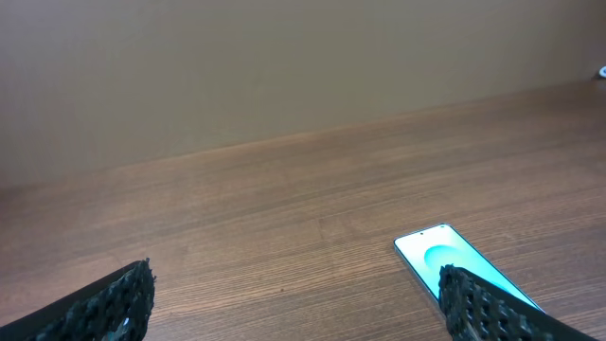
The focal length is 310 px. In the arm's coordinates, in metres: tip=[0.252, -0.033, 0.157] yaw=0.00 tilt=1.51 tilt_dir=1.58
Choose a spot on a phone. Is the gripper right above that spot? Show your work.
Phone: at (434, 247)
Going straight down, the gripper lands: below the picture
Error right in the picture ≈ 0.112 m
Error up in the picture ≈ 0.166 m
Picture right, in the arm's axes = (cos(yaw), sin(yaw)) = (cos(0.00), sin(0.00)) = (1.000, 0.000)
Picture up, in the arm's axes = (-sin(yaw), cos(yaw)) = (0.000, 1.000)
Move = error right × picture right + error up × picture up = 0.112 × (1.000, 0.000) + 0.166 × (0.000, 1.000) = (0.112, 0.166) m
Goal = tip + move = (0.252, -0.033) + (0.112, 0.166) = (0.364, 0.133) m
Length of the move = √(0.112² + 0.166²) = 0.200 m
Lined up (within 0.02 m)? 0.200 ≥ 0.02, so no
